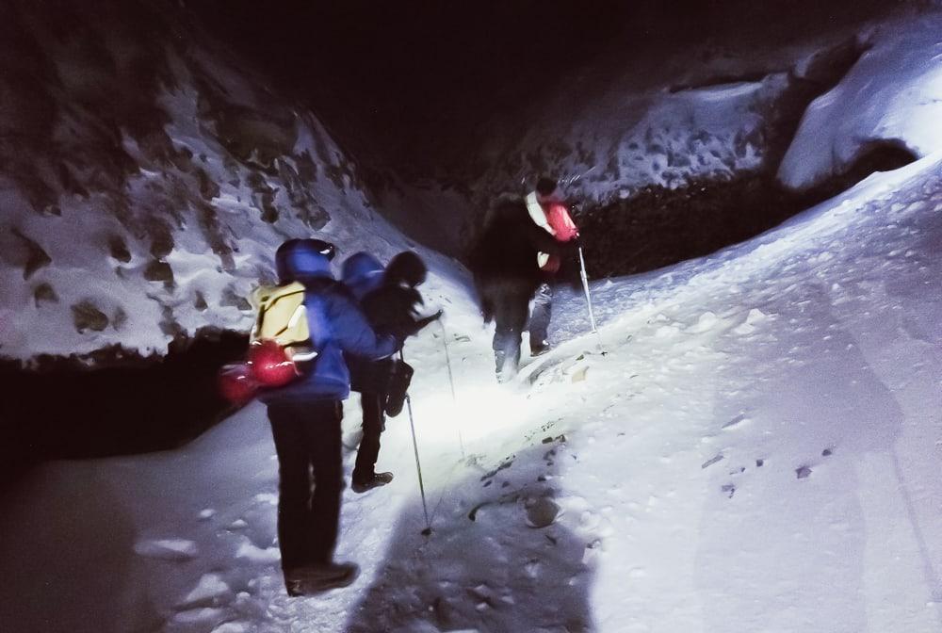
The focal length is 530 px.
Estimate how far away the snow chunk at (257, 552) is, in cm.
399.8
